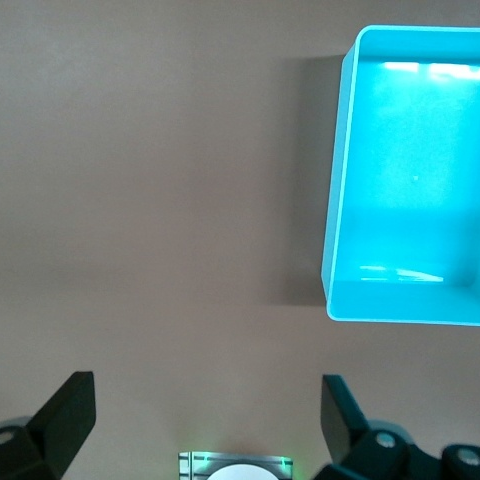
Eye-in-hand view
Operator: relative position of the cyan bin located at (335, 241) wrt fingertips in gripper coords
In millimeters, please.
Robot: From the current fingertip position, the cyan bin is reached by moving 124 mm right, 28 mm up and 279 mm forward.
